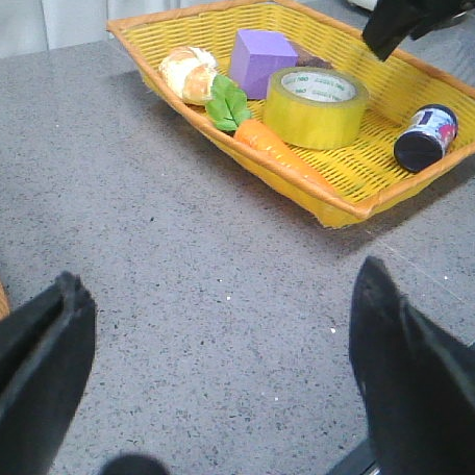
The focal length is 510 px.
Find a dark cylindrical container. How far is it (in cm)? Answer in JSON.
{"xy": [424, 136], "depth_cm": 49.9}
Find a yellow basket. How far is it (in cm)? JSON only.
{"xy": [379, 164], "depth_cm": 53.9}
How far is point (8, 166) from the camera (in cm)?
50.0
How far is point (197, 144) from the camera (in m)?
0.55
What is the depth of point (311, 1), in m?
0.99
